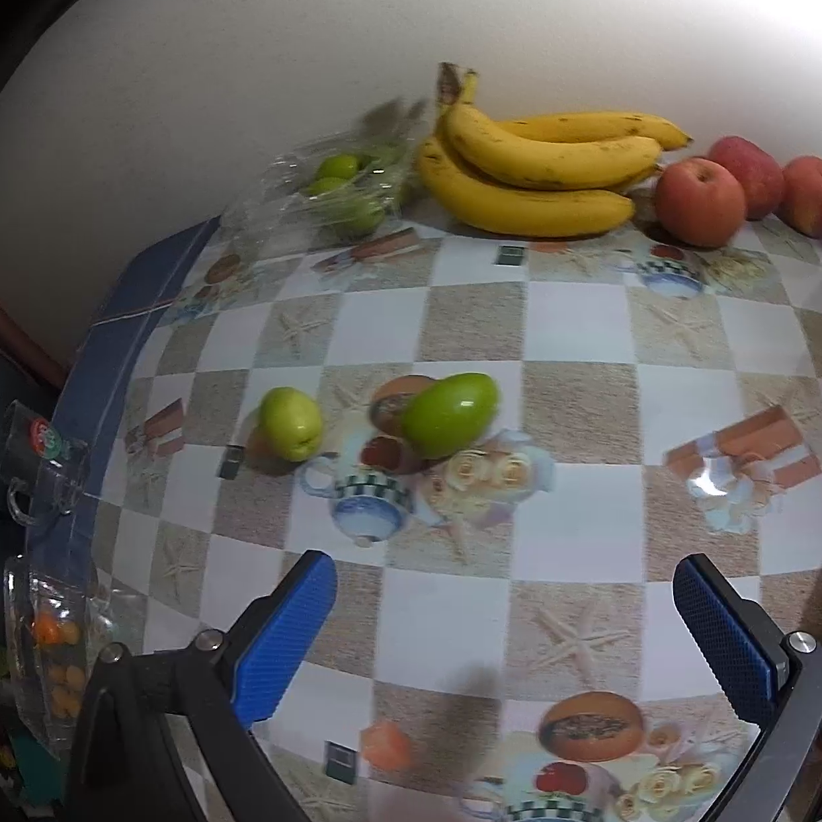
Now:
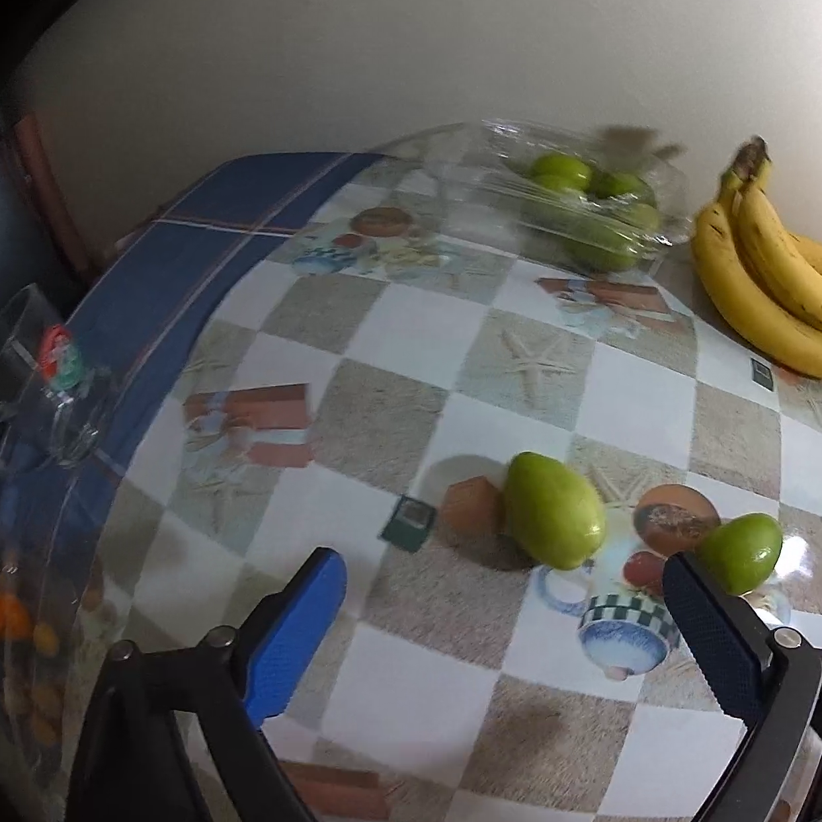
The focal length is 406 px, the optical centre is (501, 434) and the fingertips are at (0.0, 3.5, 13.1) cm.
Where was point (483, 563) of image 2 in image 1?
[270, 474]
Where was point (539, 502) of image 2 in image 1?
[265, 418]
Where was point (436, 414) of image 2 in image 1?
[243, 387]
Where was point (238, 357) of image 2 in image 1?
[146, 398]
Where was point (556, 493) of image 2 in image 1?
[272, 407]
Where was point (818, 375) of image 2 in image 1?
[592, 232]
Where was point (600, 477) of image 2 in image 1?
[342, 390]
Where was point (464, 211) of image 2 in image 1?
[275, 236]
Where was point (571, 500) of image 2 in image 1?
[279, 408]
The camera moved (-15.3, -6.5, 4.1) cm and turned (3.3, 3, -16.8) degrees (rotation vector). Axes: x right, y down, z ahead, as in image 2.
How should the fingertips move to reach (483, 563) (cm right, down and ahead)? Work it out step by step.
In image 1: (270, 474)
Lens distortion: too large to triangulate
Estimated depth ≈ 17.5 cm
Right of the camera ≈ -0.8 cm
Down from the camera ≈ 5.8 cm
Offset = (right, down, depth) − fingertips = (-0.8, 5.8, 17.5) − (0.0, 3.5, 13.1) = (-0.8, 2.3, 4.4) cm
Between the fingers? no
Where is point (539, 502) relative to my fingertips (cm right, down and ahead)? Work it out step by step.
In image 1: (265, 418)
Lens distortion: too large to triangulate
Estimated depth ≈ 15.5 cm
Right of the camera = (x − centre x) × depth ÷ focal length = (539 − 501) × 15.5 ÷ 406 = 1.5 cm
Down from the camera = (y − centre y) × depth ÷ focal length = (502 − 434) × 15.5 ÷ 406 = 2.6 cm
Offset = (right, down, depth) − fingertips = (1.5, 2.6, 15.5) − (0.0, 3.5, 13.1) = (1.5, -0.9, 2.4) cm
Between the fingers? no
